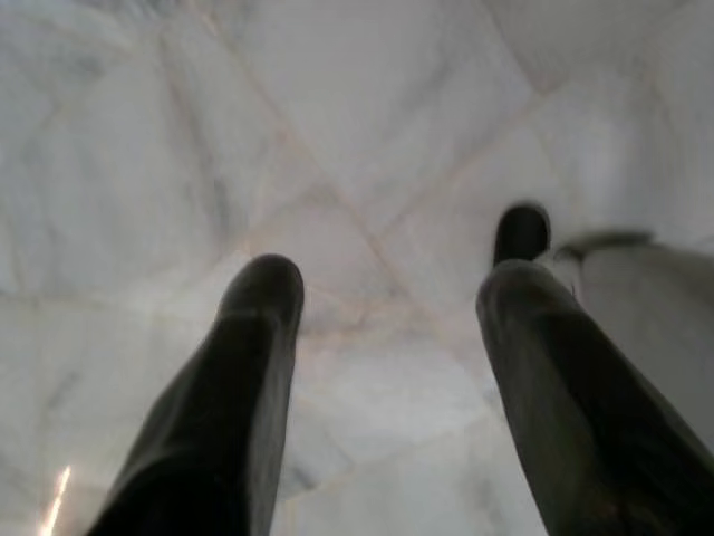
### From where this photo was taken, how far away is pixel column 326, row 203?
About 63.5 cm

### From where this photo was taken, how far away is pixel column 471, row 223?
About 61.8 cm

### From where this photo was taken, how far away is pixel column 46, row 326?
About 73.1 cm

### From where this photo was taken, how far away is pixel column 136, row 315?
About 69.9 cm

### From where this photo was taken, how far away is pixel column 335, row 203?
About 63.3 cm

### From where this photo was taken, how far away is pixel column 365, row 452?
About 68.9 cm

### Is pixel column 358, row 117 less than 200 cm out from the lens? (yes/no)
Yes

